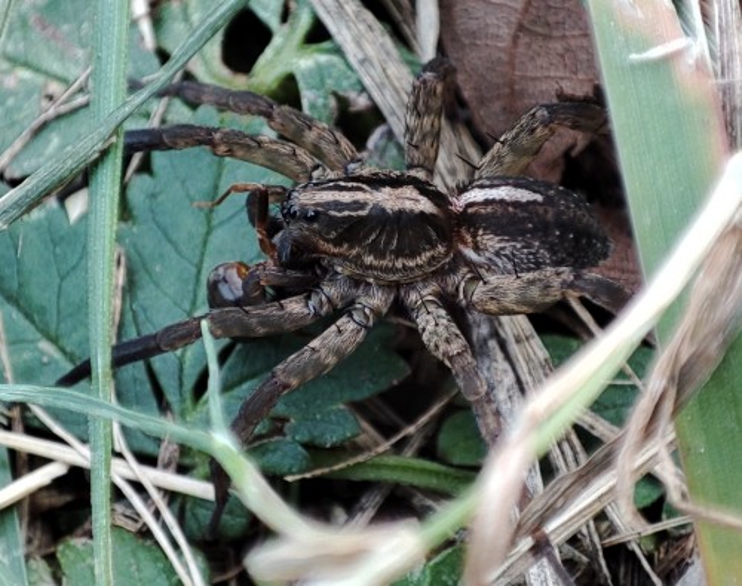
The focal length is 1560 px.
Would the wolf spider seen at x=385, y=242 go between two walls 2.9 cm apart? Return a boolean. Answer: True
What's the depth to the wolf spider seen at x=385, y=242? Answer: About 7.3 cm
